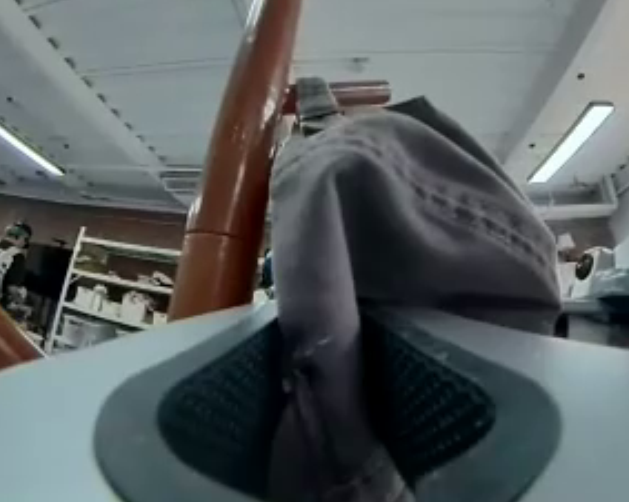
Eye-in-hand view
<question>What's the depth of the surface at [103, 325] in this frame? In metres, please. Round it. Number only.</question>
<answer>3.8</answer>
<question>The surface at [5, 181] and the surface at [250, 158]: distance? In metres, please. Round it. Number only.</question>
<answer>7.0</answer>
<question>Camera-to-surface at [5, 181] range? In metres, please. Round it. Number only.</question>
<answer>4.6</answer>
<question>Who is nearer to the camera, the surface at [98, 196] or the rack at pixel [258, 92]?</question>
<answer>rack at pixel [258, 92]</answer>
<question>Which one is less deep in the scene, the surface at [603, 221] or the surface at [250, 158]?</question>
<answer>surface at [250, 158]</answer>
